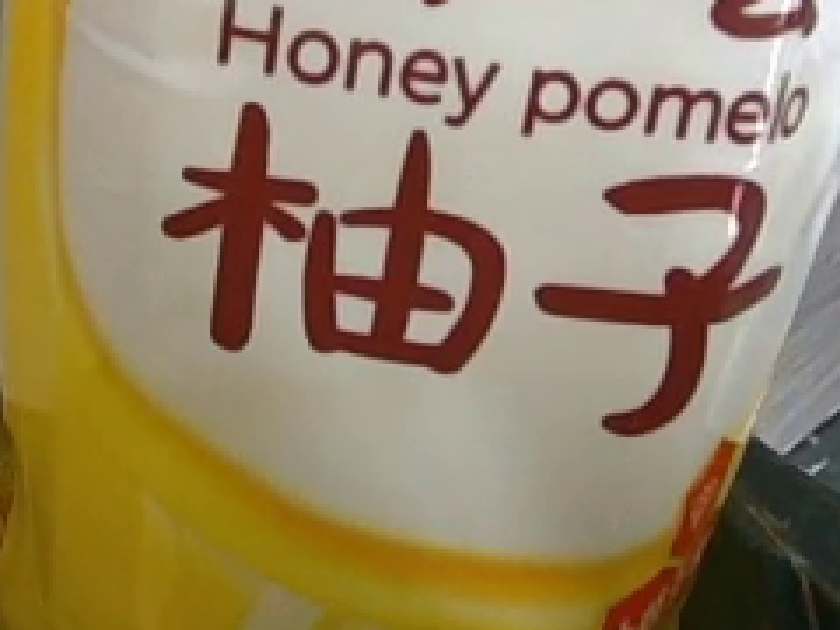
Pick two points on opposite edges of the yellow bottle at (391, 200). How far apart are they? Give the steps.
Physical span ≈ 4.7 cm
Opposite edges: (2, 165), (814, 239)
Apparent span = √((814 − 2)² + (239 − 165)²) = 815 px
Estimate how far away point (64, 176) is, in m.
0.077
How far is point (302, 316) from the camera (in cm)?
7.6
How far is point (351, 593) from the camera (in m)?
0.082
